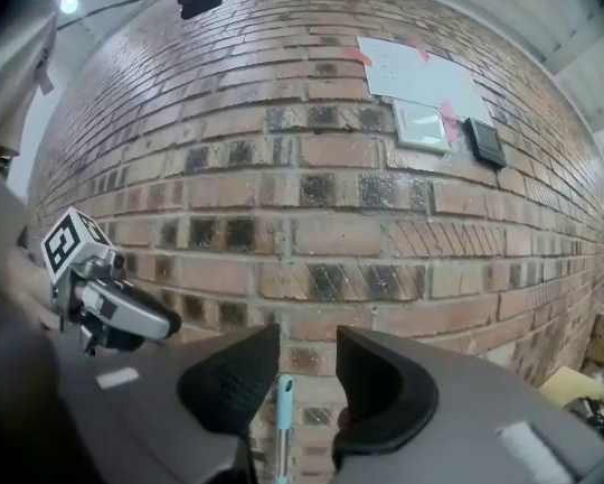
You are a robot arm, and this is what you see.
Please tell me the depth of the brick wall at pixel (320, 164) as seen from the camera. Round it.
0.22 m
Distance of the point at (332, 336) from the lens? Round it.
0.21 m
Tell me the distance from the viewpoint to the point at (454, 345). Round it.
0.19 m
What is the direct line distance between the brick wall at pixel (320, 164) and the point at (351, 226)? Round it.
0.10 m
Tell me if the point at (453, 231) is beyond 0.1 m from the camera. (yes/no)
Yes
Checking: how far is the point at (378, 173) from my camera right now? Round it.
0.22 m
